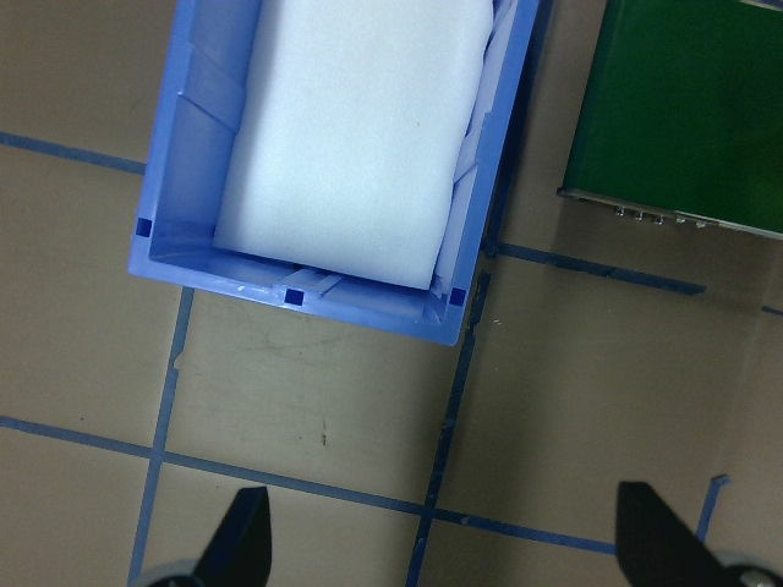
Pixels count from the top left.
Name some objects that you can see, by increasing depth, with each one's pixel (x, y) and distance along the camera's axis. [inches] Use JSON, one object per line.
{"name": "blue plastic bin", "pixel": [201, 107], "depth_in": 13.8}
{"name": "white foam sheet", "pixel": [348, 142], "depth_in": 16.9}

